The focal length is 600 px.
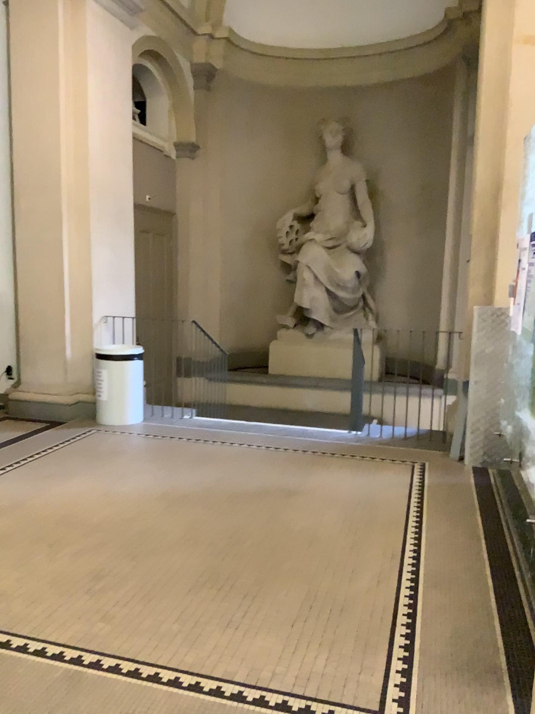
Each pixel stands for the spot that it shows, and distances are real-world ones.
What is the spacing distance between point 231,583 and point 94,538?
0.89m

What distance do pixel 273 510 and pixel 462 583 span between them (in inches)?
49.0

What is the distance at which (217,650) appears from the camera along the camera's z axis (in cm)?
230

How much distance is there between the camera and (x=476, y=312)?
4.72 meters

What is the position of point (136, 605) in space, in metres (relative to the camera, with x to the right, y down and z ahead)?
(-0.58, 1.09, 2.61)

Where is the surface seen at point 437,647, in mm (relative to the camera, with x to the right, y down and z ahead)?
(666, 1151, 2355)

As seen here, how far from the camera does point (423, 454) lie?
495 centimetres

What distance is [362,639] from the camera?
7.85 ft

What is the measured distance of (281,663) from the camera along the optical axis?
2223mm

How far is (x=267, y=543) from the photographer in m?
3.23

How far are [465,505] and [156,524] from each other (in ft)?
6.39

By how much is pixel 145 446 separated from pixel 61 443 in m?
0.66

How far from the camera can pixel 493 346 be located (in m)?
4.62

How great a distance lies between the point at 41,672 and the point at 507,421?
3.52m

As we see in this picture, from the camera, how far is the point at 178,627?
2445 millimetres

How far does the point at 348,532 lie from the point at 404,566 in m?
0.46

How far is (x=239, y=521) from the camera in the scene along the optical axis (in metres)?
3.51

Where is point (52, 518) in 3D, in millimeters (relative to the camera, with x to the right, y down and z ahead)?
(-1255, 953, 3475)
